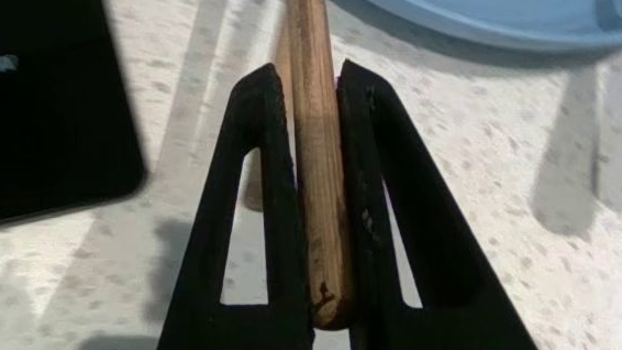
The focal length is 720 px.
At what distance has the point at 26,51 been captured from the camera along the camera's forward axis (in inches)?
7.37

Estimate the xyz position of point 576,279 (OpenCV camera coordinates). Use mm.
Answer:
(72, 28, 209)

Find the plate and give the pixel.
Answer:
[484,3]

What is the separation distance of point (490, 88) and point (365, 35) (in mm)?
42

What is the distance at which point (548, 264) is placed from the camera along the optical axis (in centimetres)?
20.9

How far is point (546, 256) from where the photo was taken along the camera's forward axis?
20.9cm

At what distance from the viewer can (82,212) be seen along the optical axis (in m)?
0.179

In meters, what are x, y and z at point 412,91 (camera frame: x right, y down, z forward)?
(0.030, -0.026, 0.221)

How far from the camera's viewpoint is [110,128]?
185 millimetres

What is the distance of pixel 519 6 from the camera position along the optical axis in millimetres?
236

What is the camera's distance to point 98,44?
193 millimetres

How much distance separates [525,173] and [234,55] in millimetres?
93

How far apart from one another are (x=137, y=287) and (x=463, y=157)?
0.333 ft

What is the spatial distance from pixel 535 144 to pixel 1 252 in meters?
0.156

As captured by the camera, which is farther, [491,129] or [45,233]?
[491,129]

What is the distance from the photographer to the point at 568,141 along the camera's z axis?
227 millimetres
